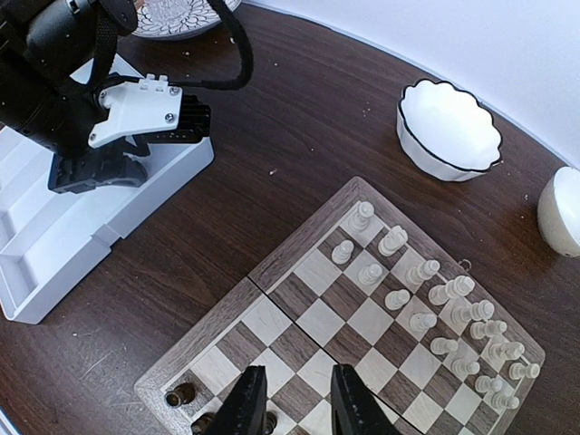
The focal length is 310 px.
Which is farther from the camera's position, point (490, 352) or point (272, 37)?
point (272, 37)

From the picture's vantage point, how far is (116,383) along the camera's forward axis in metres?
0.223

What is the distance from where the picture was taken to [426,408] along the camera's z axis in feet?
0.685

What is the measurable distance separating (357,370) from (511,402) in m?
0.148

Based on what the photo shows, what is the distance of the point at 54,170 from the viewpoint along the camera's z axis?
8.01 inches

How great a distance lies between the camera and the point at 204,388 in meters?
0.210

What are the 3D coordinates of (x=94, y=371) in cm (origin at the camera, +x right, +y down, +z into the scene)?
(-19.1, 14.9, 22.5)

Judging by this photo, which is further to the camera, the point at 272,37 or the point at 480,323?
the point at 272,37

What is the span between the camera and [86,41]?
12.3cm

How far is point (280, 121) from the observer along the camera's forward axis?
13.74 inches

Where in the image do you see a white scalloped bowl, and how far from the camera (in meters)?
[448,126], 0.355 meters

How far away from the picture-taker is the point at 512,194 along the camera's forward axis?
0.332 metres

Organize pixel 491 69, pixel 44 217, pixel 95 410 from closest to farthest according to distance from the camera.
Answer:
1. pixel 95 410
2. pixel 44 217
3. pixel 491 69

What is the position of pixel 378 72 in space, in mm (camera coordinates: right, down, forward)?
(120, -204, 399)

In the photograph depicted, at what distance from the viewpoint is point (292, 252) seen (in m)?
0.260

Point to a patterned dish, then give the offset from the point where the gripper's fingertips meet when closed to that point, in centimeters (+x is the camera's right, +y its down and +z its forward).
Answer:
[178,14], offset (-19.5, -38.7, 31.9)

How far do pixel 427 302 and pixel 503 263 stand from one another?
13.0cm

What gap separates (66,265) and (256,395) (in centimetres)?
25.1

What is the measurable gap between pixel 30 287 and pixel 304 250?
0.983 feet
